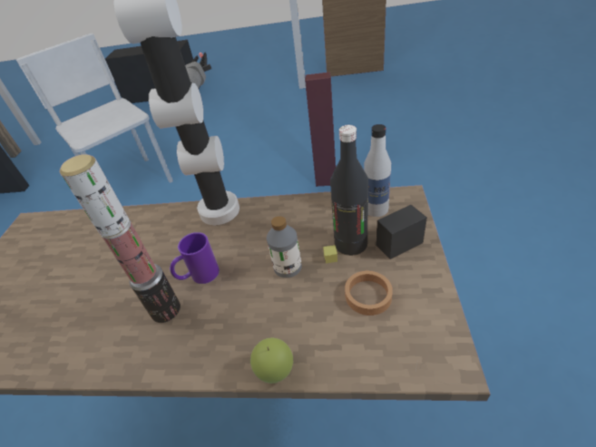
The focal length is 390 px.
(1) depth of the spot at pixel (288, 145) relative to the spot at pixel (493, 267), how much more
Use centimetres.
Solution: 89
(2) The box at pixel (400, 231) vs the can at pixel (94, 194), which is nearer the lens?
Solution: can
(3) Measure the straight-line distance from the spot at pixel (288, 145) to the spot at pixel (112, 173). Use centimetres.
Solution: 123
